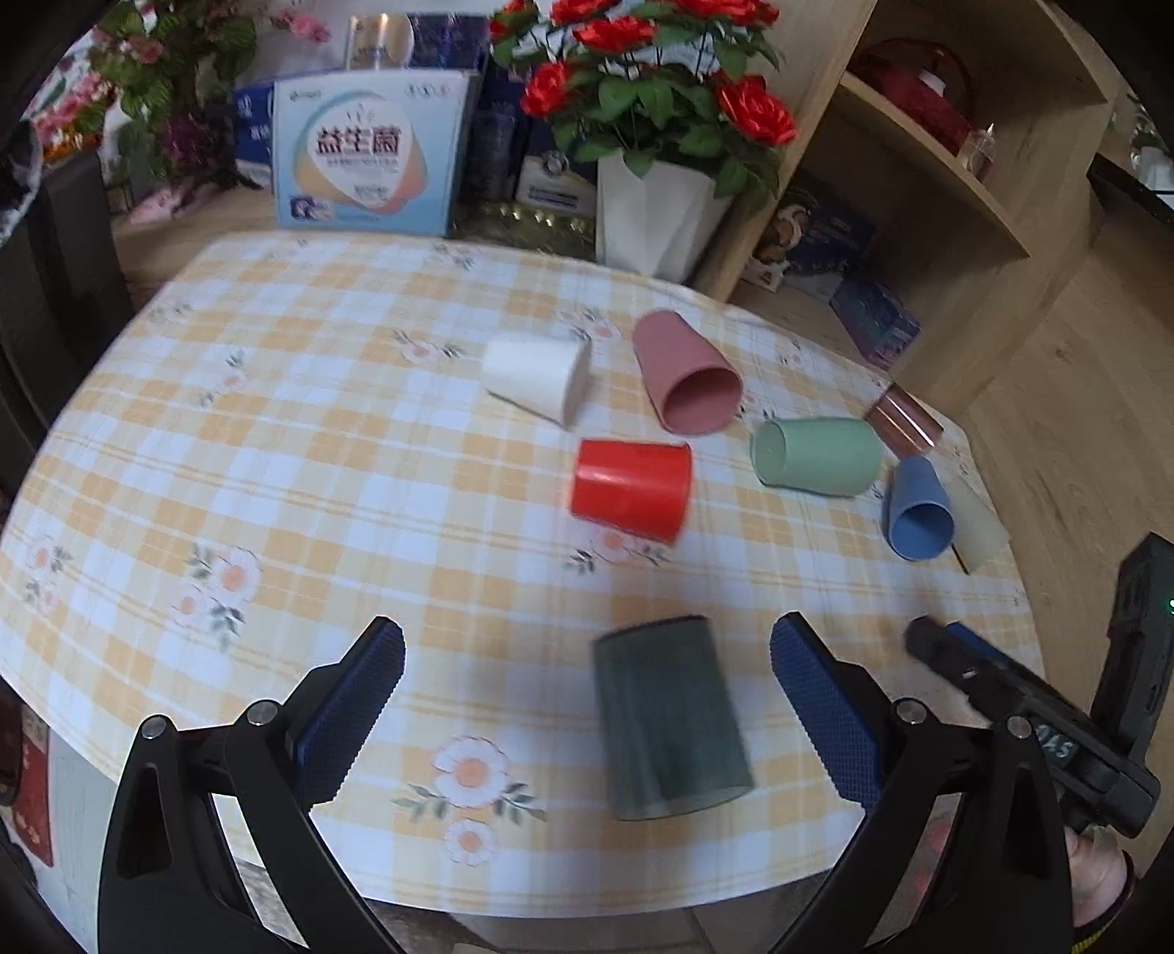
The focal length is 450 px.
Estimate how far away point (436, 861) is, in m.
0.15
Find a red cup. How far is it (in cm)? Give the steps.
Pixel: (630, 487)
Opposite edges: (573, 473), (690, 497)
Size in the image = √((690 - 573)² + (497 - 473)²) = 119 px
Physical size ≈ 6.8 cm
Depth = focal length × physical size / size in the image = 450 × 6.8 / 119 = 25.7 cm
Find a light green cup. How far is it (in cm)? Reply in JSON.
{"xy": [819, 456], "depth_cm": 32.7}
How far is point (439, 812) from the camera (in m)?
0.17
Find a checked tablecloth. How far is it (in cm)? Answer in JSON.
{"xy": [219, 456], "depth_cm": 24.0}
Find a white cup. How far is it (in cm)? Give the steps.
Pixel: (535, 374)
Opposite edges: (520, 408), (553, 336)
Size in the image = √((553 - 520)² + (408 - 336)²) = 79 px
Physical size ≈ 5.6 cm
Depth = focal length × physical size / size in the image = 450 × 5.6 / 79 = 31.9 cm
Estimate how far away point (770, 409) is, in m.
0.43
